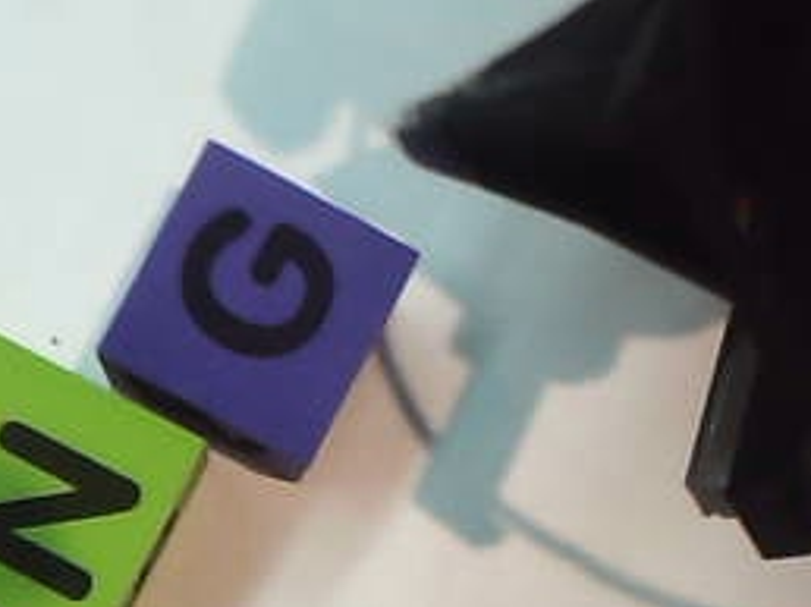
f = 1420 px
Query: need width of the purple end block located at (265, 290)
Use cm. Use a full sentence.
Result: The true width of the purple end block located at (265, 290) is 4.8 cm.
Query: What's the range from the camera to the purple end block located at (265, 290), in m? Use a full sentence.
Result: Looking through the camera, the purple end block located at (265, 290) is about 0.290 m away.
